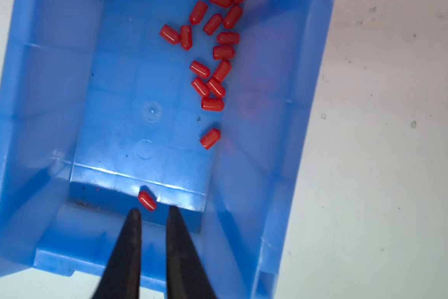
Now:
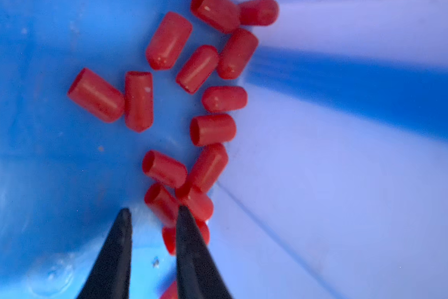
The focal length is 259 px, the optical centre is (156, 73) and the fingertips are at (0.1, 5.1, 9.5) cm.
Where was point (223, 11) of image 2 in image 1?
out of view
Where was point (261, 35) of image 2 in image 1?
[242, 6]
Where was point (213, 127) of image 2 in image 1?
[220, 49]
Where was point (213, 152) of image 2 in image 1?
[223, 63]
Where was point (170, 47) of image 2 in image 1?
[196, 12]
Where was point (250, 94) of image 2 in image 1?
[239, 33]
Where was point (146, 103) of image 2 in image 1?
[187, 35]
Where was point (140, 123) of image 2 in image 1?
[186, 45]
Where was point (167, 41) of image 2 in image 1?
[195, 10]
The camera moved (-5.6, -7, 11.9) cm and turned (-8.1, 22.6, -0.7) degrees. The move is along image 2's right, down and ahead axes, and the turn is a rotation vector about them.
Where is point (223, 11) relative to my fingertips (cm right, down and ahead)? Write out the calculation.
Match in image 1: out of view, so can't triangulate
Depth by eye ≈ 9.5 cm
Right of the camera ≈ 2.5 cm
Down from the camera ≈ -2.1 cm
From the fingertips = (right, down, depth) - fingertips = (2.5, -2.1, 9.5) - (0.1, 5.1, 9.5) = (2.4, -7.2, 0.0) cm
Would the fingertips close on that exact spot? no
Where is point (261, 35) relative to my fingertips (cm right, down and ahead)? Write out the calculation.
Match in image 1: (242, 6)
Lens distortion: small
Without the rotation = (242, 6) rotated by (8.1, -22.6, 0.7) degrees = (139, -30)
Disparity in x = 139 - 261 = -122 px
Pixels from centre = 139 - 156 = -17 px
Depth = (focal length * move right - pixels from centre * move ahead) / disparity = (259 * (-5.6) - (-17) * 11.9) / (-122) = (-1450.4 - (-202.3)) / (-122) = -1248.1 / (-122) = 10.2 cm
Right of the camera = (x - centre x) * depth / focal length = (261 - 156) * 10.2 / 259 = 4.1 cm
Down from the camera = (y - centre y) * depth / focal length = (35 - 73) * 10.2 / 259 = -1.5 cm
From the fingertips = (right, down, depth) - fingertips = (4.1, -1.5, 10.2) - (0.1, 5.1, 9.5) = (4.0, -6.6, 0.7) cm
Would the fingertips close on that exact spot? no
